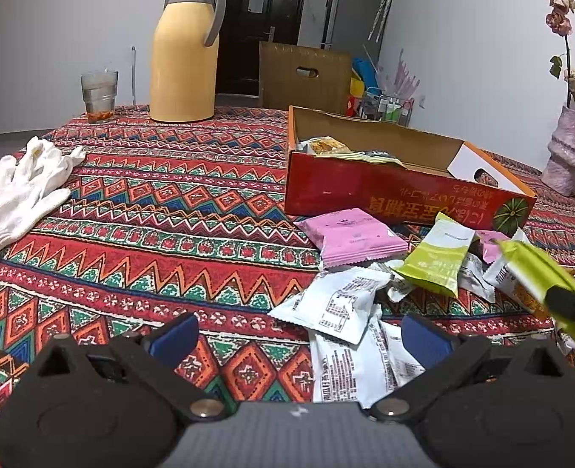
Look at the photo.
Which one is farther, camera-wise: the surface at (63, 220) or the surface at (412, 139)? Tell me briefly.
Looks like the surface at (412, 139).
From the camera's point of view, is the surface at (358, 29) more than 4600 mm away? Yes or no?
No
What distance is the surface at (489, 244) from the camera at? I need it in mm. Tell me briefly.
281 mm.
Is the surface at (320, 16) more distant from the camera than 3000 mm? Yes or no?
Yes
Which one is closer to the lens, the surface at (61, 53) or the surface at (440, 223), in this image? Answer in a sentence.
The surface at (440, 223) is the nearer one.
